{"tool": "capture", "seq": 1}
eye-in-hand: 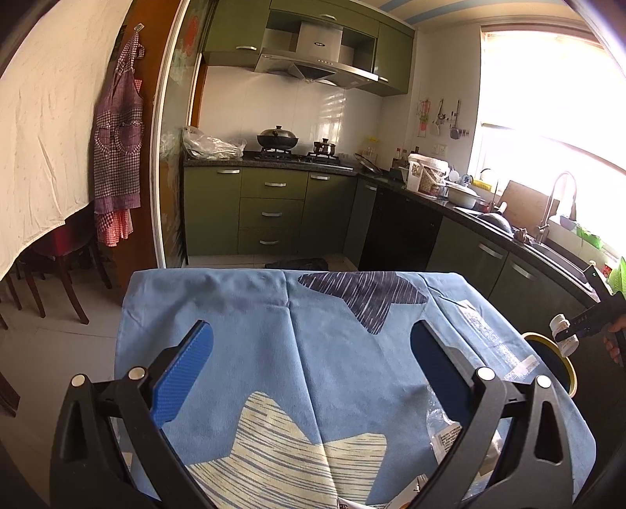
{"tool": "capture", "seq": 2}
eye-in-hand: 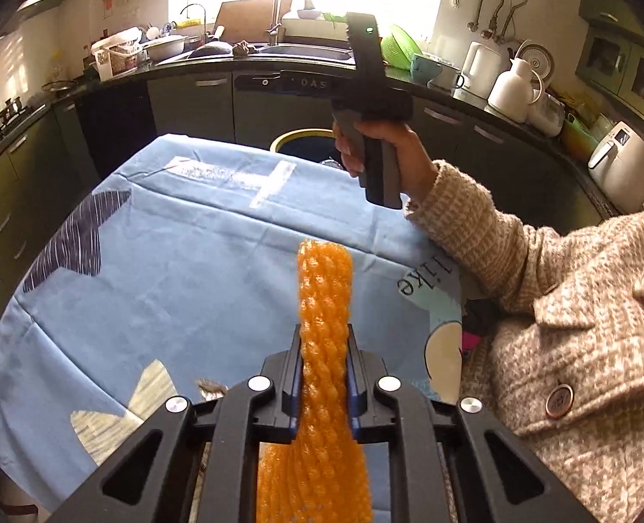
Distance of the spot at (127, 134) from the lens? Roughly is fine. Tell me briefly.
Close to 3 ft.

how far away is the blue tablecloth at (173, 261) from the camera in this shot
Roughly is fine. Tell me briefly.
Roughly 1 ft.

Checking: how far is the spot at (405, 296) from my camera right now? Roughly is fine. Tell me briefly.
Around 1 ft.

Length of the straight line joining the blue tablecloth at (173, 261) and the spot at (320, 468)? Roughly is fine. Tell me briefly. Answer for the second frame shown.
My estimate is 1 ft.

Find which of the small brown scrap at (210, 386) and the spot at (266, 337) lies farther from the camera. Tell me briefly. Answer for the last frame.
The spot at (266, 337) is the farther one.

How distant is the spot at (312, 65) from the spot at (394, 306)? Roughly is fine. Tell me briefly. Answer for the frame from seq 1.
I get 6 ft.

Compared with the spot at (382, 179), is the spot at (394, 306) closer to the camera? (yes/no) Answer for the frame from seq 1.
yes

